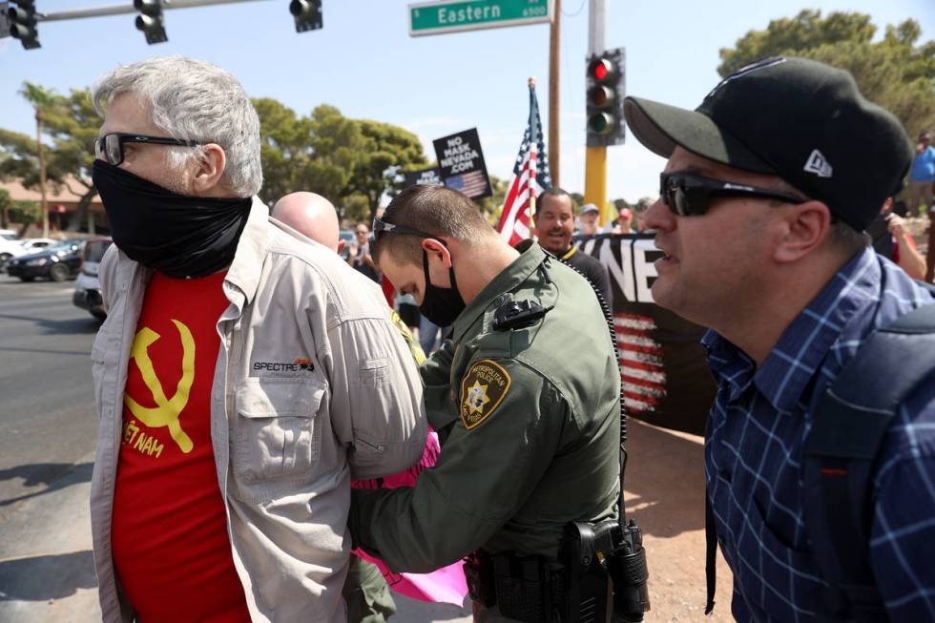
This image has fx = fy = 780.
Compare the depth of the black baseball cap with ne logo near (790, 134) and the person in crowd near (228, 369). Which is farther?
the person in crowd
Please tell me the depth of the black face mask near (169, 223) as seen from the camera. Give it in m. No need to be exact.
0.98 m
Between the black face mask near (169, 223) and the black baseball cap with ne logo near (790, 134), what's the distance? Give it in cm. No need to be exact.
73 cm
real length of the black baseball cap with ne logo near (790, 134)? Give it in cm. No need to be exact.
29 cm
